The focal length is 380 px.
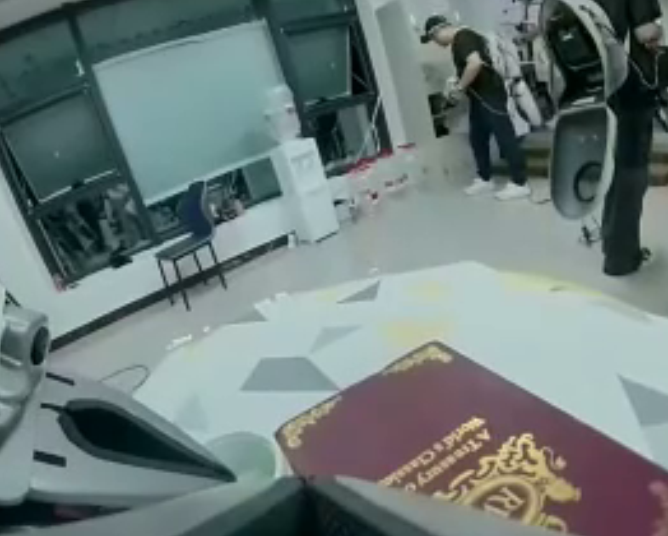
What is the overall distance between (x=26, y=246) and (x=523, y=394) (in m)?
3.440

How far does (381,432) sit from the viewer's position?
0.233 meters

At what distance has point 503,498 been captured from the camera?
0.168 metres

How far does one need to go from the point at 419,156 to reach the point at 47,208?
338.5 centimetres

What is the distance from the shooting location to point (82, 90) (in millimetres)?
2638

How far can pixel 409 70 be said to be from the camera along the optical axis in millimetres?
3346

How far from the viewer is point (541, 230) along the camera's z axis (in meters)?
2.292

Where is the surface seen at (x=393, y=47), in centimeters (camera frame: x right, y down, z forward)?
(57.9, -208.7, 337.4)

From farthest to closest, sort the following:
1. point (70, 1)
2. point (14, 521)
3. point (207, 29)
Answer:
point (207, 29) → point (70, 1) → point (14, 521)

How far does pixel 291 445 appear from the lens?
0.782 ft

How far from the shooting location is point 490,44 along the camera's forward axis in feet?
8.575

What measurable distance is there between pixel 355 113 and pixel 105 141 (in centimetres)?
248.0

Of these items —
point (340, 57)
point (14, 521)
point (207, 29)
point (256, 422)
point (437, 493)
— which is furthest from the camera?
point (340, 57)

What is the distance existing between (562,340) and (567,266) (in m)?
1.818

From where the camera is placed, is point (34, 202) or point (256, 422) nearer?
point (256, 422)

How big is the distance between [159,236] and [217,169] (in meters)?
0.798

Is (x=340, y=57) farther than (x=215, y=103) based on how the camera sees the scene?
Yes

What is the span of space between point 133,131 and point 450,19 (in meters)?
3.098

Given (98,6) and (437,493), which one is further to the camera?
(98,6)

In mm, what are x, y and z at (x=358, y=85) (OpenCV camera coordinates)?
(267, -1923, 3863)

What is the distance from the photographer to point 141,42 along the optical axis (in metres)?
2.793

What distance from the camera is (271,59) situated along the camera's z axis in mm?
3354

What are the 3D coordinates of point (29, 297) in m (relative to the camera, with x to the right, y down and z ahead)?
(-2.460, 0.210, 2.575)
